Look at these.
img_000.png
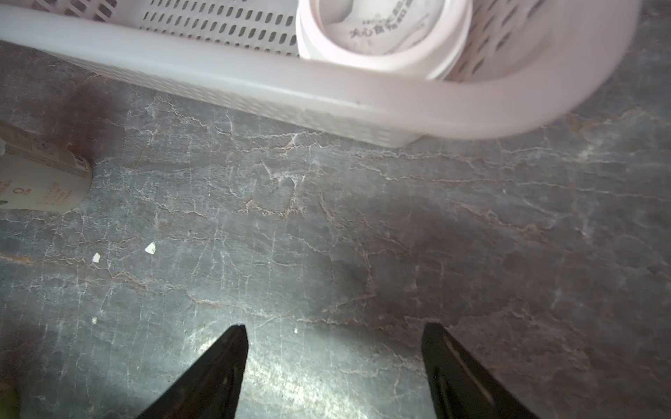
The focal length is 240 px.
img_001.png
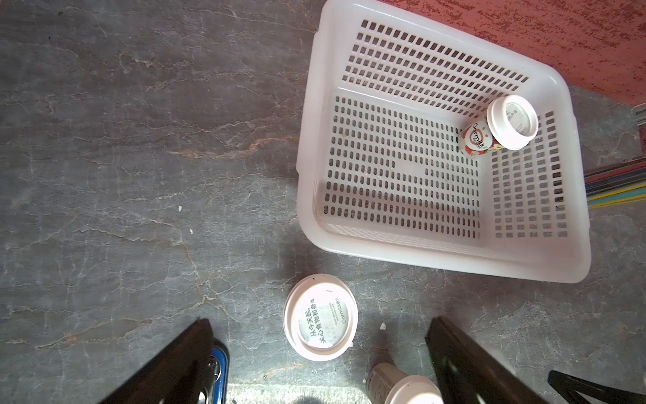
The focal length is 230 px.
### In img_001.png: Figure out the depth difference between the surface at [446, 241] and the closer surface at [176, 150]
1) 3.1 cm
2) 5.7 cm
2)

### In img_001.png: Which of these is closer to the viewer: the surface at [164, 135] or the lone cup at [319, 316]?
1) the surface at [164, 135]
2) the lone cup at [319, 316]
2)

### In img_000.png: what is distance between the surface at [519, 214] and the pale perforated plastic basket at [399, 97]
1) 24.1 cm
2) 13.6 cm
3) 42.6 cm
2)

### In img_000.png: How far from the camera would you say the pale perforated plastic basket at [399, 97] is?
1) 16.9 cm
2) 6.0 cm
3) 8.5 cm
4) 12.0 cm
2)

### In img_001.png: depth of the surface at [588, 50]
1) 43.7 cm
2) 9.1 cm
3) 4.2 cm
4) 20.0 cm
1)

